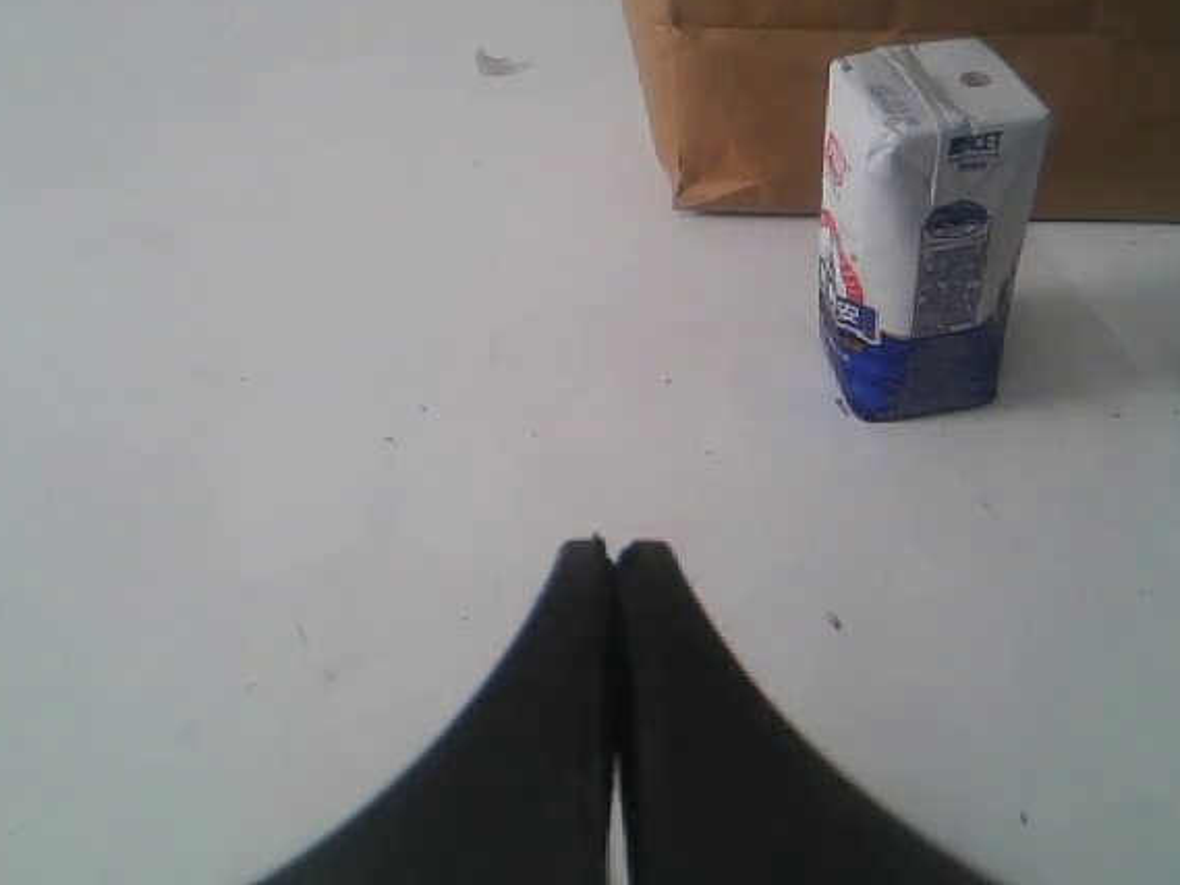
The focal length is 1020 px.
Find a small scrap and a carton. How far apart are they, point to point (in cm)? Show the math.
Small scrap: at (494, 65), depth ≈ 47.6 cm
Carton: at (917, 233), depth ≈ 23.0 cm
Gap in the image plane ≈ 16.0 cm
Depth gap = 47.6 − 23.0 = 24.6 cm
Distance = √(gap in the image plane² + depth gap²) = √(16.0² + 24.6²) = 29.3 cm
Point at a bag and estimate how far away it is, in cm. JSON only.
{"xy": [940, 17], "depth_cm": 27.7}
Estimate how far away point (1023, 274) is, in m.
0.323
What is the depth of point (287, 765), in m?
0.217
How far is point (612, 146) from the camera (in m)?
0.408
